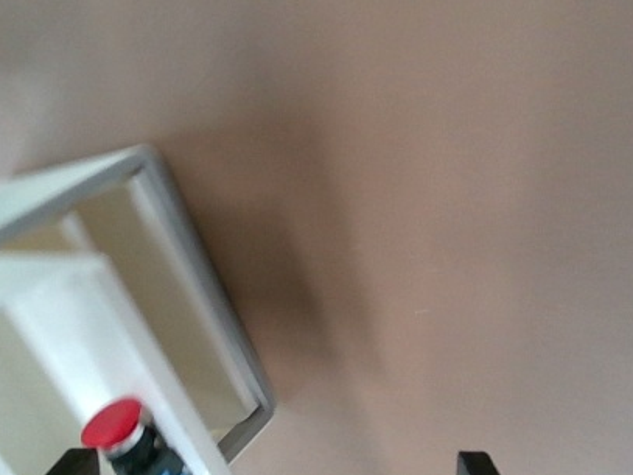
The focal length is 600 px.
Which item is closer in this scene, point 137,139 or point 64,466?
point 64,466

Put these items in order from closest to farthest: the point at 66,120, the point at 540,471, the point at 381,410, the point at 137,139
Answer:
the point at 540,471
the point at 381,410
the point at 137,139
the point at 66,120

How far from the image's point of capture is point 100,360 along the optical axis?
1.166ft

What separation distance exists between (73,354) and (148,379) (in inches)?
4.05

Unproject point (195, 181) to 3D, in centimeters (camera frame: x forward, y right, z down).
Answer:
(47.7, -9.6, -4.4)

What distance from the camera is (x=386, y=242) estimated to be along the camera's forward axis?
0.375m

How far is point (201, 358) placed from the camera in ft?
1.851

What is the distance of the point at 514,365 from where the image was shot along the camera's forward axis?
35.7 cm

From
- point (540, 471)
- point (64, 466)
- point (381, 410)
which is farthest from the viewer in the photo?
point (381, 410)

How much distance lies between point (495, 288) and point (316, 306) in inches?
6.20

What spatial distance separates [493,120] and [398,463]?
1.045ft

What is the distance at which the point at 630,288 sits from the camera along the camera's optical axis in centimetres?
28.4

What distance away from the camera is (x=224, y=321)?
53.7 centimetres

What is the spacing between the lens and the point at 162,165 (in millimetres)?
494

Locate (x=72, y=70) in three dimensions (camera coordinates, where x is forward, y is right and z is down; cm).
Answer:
(51.4, -20.8, -14.1)

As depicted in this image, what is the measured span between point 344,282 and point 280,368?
158 mm

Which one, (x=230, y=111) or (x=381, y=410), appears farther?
(x=381, y=410)

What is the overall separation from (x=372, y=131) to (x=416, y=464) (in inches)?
11.14

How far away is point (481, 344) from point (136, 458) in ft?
0.704

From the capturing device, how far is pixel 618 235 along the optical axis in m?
0.276

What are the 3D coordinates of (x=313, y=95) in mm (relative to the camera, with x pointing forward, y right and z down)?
(353, -2, -82)

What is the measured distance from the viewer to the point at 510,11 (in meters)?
0.258

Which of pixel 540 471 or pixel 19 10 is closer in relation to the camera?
pixel 540 471
